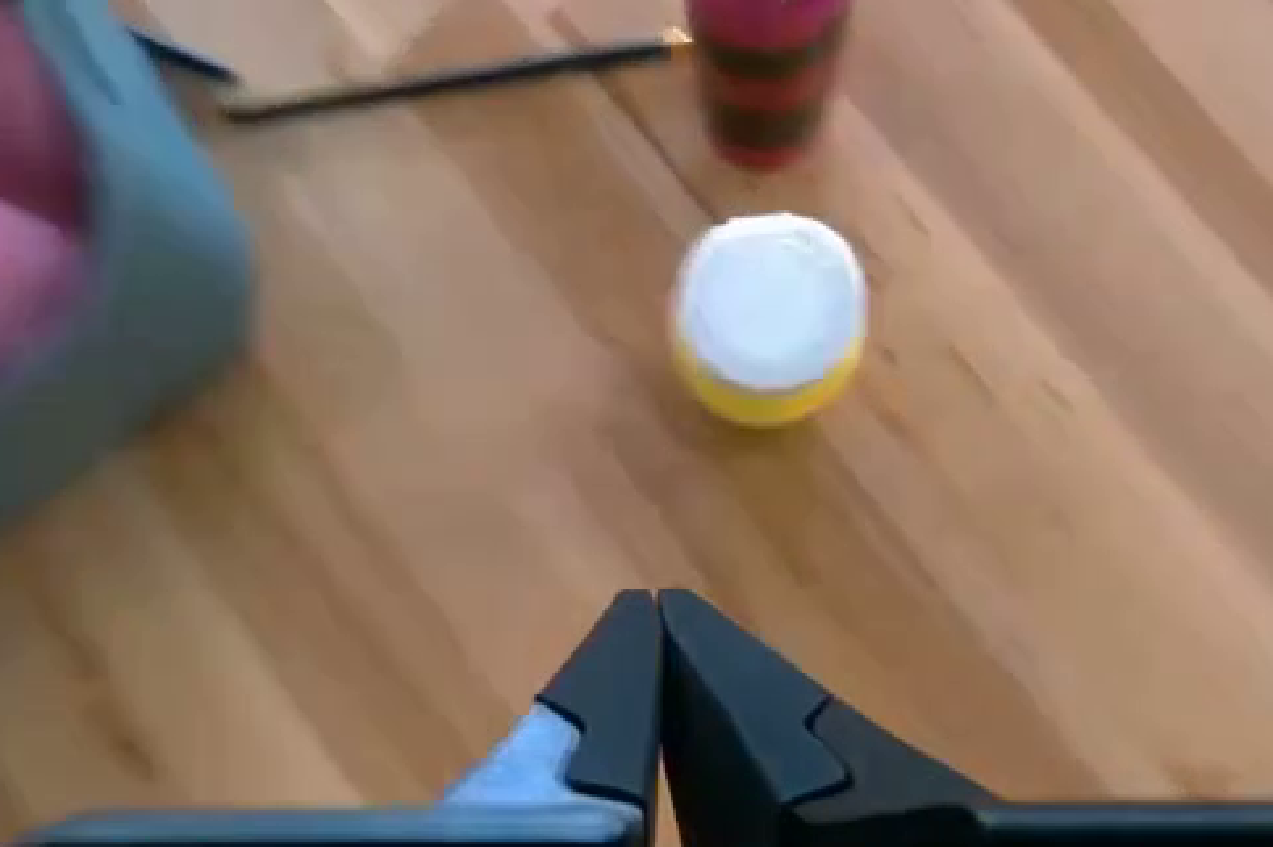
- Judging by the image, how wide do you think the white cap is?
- 2.7 cm
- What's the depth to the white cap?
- 12.4 cm
